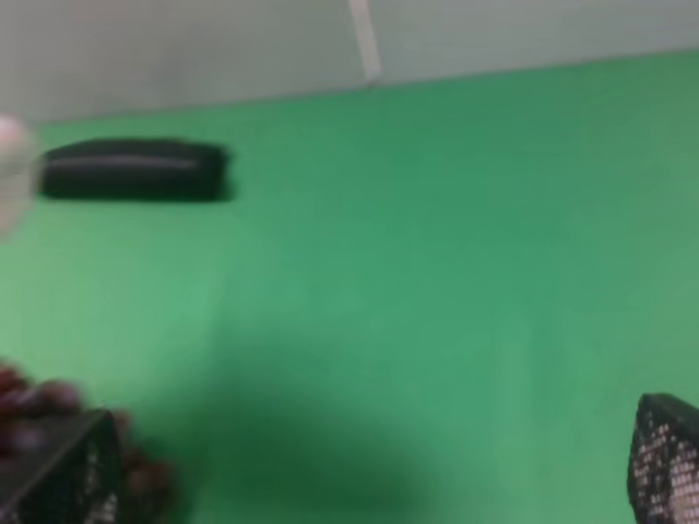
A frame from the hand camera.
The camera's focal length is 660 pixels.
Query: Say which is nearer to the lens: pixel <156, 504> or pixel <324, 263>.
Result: It looks like pixel <156, 504> is nearer.
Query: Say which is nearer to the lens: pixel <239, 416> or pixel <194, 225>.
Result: It looks like pixel <239, 416> is nearer.
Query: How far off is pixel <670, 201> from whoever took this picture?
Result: 0.479 m or so.
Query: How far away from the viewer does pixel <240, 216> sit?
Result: Close to 0.541 m.
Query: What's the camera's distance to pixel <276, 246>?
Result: 0.511 m from the camera.
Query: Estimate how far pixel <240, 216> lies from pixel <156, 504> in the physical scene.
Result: roughly 0.239 m
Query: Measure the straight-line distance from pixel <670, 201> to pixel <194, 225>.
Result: approx 0.360 m
